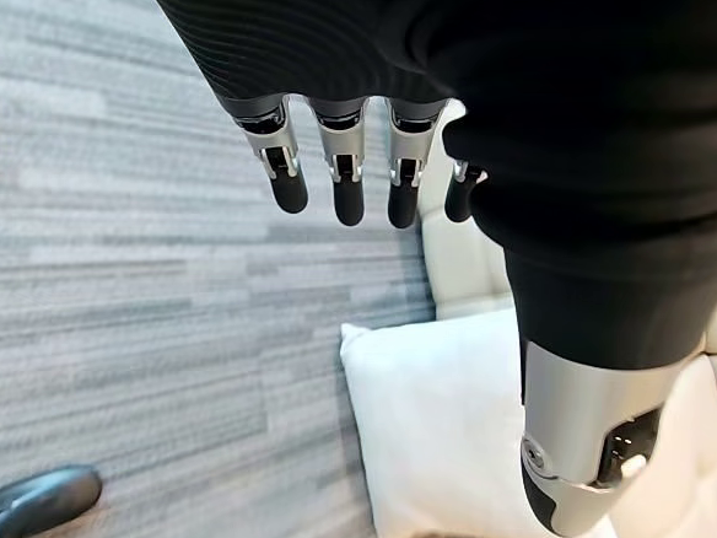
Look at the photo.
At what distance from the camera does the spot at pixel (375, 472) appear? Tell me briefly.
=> Approximately 67.8cm.
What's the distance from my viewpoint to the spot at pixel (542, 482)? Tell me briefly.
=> 7.5cm from the camera.
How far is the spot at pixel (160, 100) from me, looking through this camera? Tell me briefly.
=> The camera is 65.0cm from the spot at pixel (160, 100).
